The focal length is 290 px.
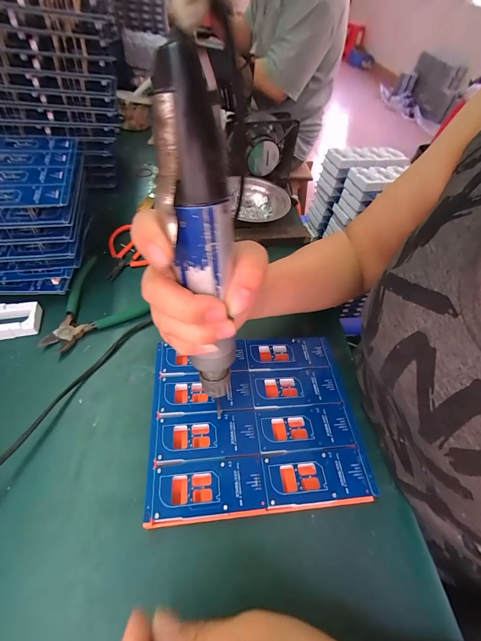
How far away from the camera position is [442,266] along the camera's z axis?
188 mm

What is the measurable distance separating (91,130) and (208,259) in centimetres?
42.3

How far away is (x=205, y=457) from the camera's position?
249 millimetres

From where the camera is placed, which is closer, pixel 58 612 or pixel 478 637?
pixel 58 612

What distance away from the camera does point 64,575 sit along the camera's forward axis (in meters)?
0.212

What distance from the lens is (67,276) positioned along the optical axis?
13.43 inches

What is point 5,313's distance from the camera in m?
0.330

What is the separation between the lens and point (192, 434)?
10.26 inches

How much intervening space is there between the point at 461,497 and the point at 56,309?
1.316 feet

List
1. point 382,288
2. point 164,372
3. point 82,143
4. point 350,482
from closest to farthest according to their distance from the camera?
point 382,288
point 350,482
point 164,372
point 82,143

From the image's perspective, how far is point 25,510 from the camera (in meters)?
0.232

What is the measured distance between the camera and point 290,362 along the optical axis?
1.042 feet

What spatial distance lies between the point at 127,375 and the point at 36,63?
423 millimetres

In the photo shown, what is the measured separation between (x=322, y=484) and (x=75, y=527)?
0.199 meters

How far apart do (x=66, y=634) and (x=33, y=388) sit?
7.77 inches

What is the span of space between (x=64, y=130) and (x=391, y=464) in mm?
595

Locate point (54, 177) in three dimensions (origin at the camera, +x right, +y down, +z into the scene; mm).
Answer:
(-205, -157, 324)

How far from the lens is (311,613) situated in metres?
0.205

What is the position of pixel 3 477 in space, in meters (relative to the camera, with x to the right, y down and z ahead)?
(-0.194, 0.129, 0.241)

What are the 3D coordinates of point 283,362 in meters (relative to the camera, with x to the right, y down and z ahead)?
(0.047, 0.045, 0.317)

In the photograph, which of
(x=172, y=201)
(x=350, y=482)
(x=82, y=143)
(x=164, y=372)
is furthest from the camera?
(x=82, y=143)

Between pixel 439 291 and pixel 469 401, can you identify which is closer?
pixel 469 401

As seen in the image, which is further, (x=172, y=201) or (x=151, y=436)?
(x=151, y=436)
